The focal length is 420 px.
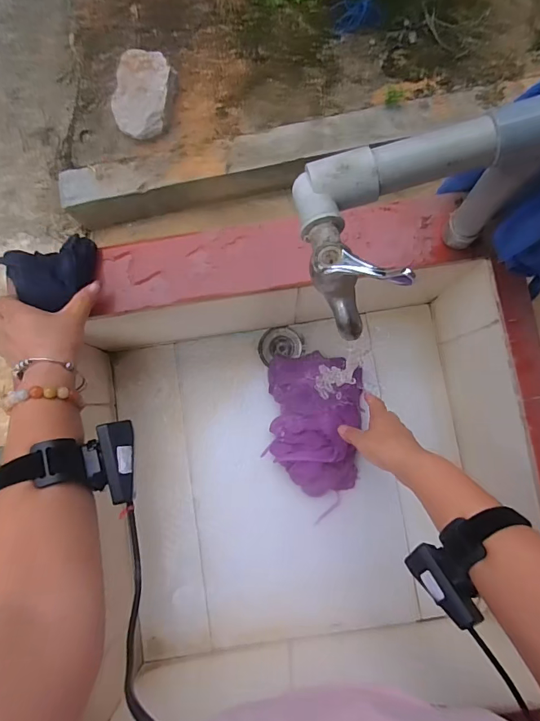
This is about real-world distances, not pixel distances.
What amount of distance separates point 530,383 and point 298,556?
1.286 feet

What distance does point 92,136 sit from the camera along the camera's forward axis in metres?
1.40

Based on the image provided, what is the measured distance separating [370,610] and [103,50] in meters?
1.80

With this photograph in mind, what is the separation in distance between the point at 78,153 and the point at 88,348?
1090 millimetres

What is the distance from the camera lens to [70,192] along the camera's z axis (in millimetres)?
1404

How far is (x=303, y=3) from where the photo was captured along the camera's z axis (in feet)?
4.67

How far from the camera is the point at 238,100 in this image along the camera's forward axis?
4.544 ft

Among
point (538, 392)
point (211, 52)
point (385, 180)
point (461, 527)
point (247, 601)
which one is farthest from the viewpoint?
point (211, 52)

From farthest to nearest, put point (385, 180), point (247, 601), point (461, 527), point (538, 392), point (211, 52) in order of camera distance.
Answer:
point (211, 52) → point (247, 601) → point (538, 392) → point (461, 527) → point (385, 180)

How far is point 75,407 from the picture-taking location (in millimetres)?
384

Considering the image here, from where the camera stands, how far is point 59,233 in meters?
1.50

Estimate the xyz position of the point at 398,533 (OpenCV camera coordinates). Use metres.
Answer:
(0.184, 0.249, 0.604)

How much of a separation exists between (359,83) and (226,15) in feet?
1.66

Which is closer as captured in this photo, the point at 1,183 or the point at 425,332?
the point at 425,332

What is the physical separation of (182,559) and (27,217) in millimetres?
1384

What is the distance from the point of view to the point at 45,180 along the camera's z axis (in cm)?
146.8

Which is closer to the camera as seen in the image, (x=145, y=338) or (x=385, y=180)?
(x=385, y=180)

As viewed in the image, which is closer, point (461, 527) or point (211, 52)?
point (461, 527)

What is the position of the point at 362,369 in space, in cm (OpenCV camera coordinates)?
(14.1, 1.4, 64.0)

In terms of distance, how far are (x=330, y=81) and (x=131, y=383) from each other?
1259mm

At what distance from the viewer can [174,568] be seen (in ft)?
2.01

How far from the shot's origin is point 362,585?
1.989 ft

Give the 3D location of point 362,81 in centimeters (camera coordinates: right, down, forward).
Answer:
(29.8, -90.3, 136.5)
